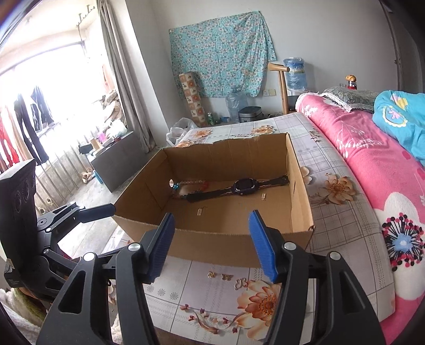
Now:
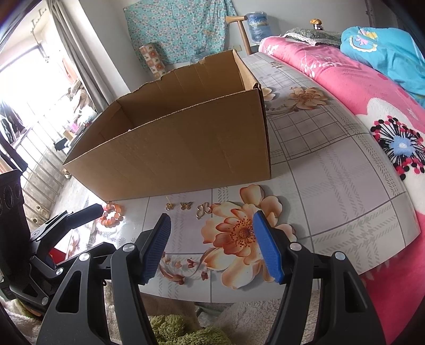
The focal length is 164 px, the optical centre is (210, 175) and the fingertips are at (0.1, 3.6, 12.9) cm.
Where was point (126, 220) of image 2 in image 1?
[167, 276]
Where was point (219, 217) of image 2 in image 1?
[253, 291]
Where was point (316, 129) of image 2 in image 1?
[339, 226]
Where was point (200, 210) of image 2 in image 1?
[238, 283]
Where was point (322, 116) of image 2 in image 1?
[347, 213]
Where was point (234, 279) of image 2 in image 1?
[256, 335]
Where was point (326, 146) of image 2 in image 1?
[342, 244]
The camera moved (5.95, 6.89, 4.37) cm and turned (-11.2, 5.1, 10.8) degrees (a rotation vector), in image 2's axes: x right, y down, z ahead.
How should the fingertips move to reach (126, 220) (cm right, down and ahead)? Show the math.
Same point in image 1: (167, 276)
Lens distortion: too large to triangulate
Depth by eye: about 22.0 cm
Right of the camera: about -12.9 cm
Down from the camera: about 6.9 cm
Offset = (right, down, depth) - fingertips = (-12.9, 6.9, 22.0) - (0.1, 3.6, 12.9) = (-13.0, 3.3, 9.1) cm
Is that point where the fingertips would close? no
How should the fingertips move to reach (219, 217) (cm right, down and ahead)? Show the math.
Same point in image 1: (253, 291)
Lens distortion: too large to triangulate
Depth by eye: about 17.6 cm
Right of the camera = (x - centre x) * depth / focal length = (219 - 210) * 17.6 / 164 = 1.0 cm
Down from the camera = (y - centre y) * depth / focal length = (217 - 175) * 17.6 / 164 = 4.5 cm
Offset = (right, down, depth) - fingertips = (1.0, 4.5, 17.6) - (0.1, 3.6, 12.9) = (0.9, 0.9, 4.7) cm
Is that point where the fingertips would close? no
